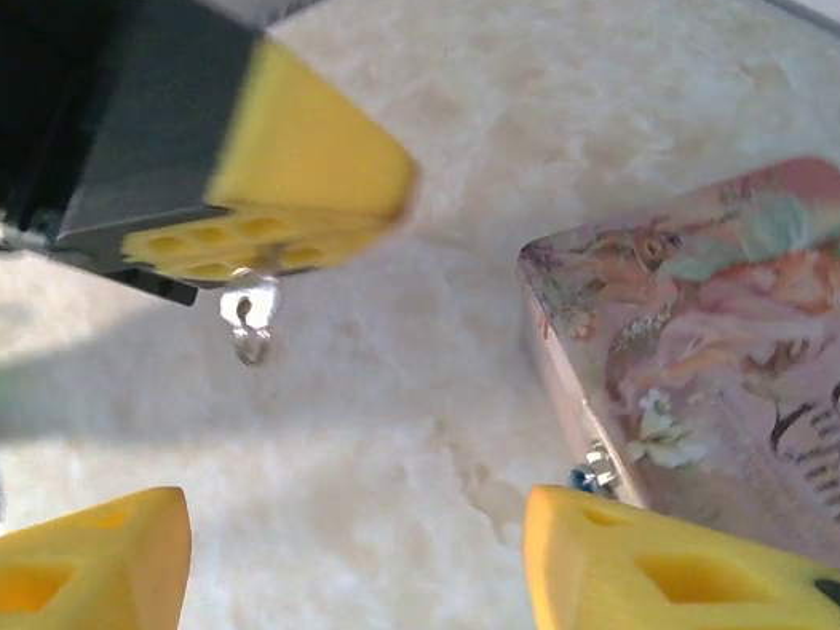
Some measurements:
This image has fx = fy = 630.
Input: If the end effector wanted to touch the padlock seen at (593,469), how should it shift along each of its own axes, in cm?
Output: Right: 11.2 cm, down: 13.3 cm, forward: 15.4 cm
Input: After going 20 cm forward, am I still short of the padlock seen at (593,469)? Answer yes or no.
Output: No
